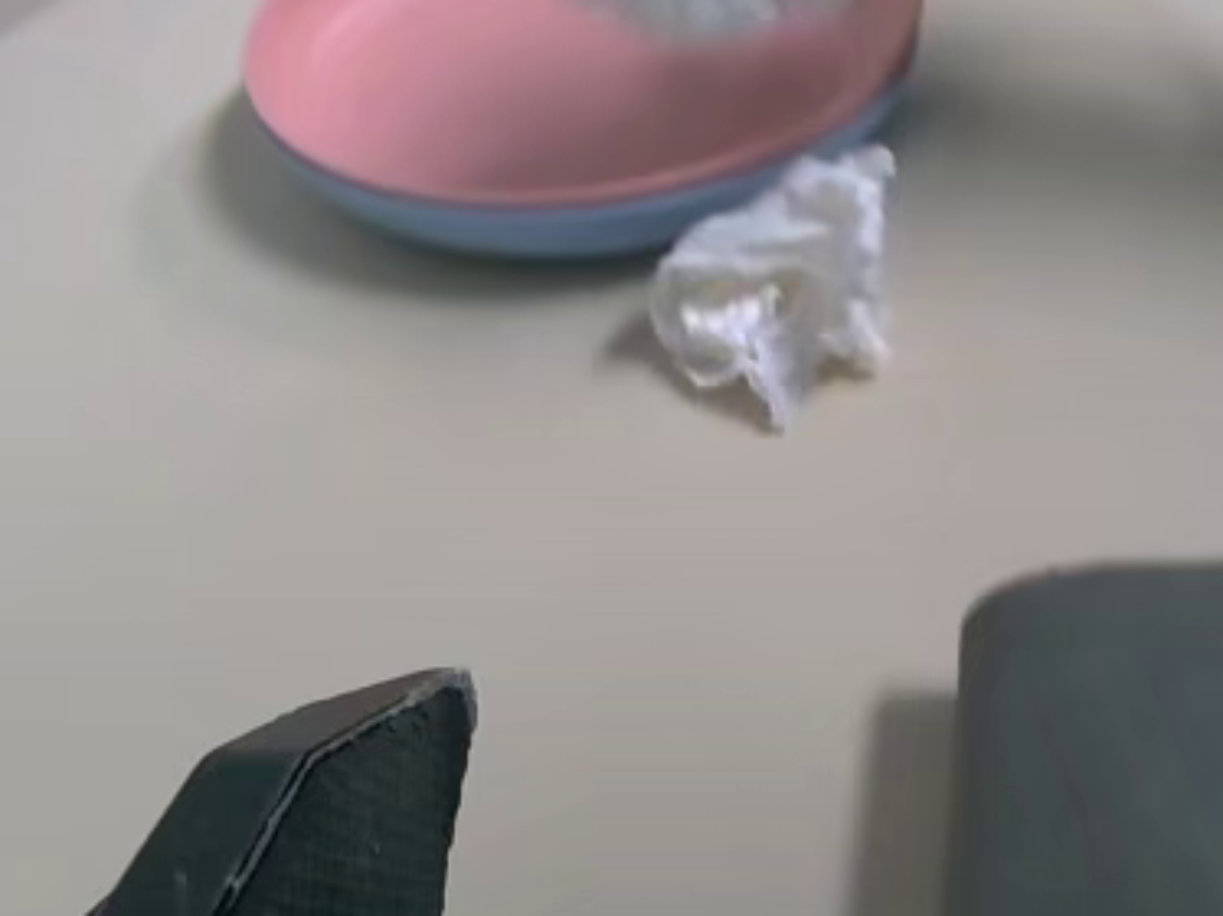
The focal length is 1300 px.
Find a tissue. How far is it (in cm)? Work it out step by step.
Pixel: (770, 299)
Edge pixels: (678, 369), (884, 236)
Size in the image = sqrt((884 - 678)^2 + (369 - 236)^2) = 245 px
Physical size ≈ 5.6 cm
Distance = focal length * physical size / size in the image = 1300 * 5.6 / 245 = 29.7 cm
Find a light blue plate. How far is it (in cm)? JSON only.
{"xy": [652, 220], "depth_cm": 31.8}
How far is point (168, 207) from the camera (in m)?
0.366
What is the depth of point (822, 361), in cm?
30.1
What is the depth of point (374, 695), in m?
0.091
